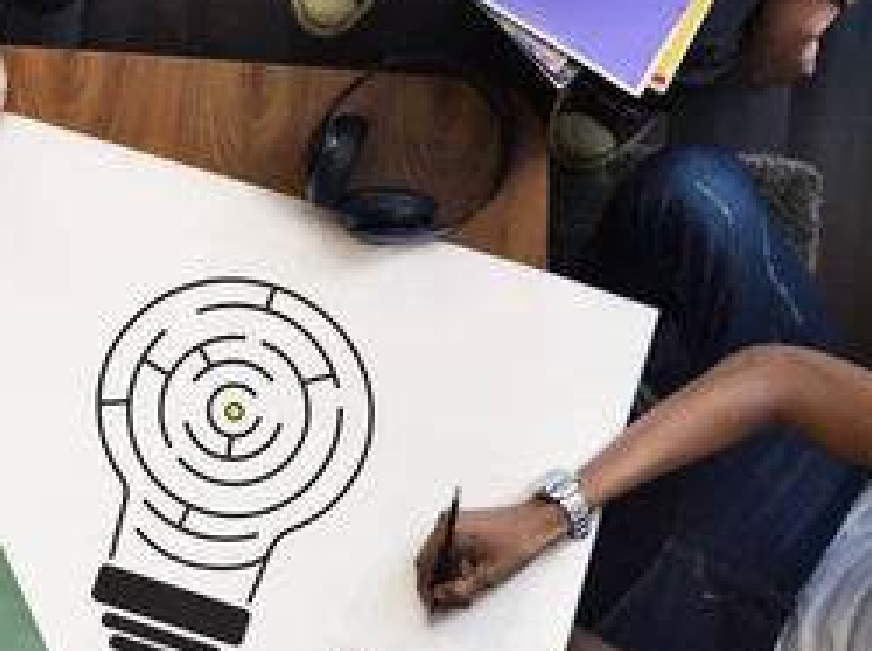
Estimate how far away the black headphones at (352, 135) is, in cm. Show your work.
Opposite edges: (307, 151), (518, 151)
Real size ~ 18.4 cm
Size in the image = 518 - 307 = 211 px
Focal length ~ 1620 px
Distance from the camera = focal length * real size / size in the image = 1620 * 18.4 / 211 = 141.3 cm
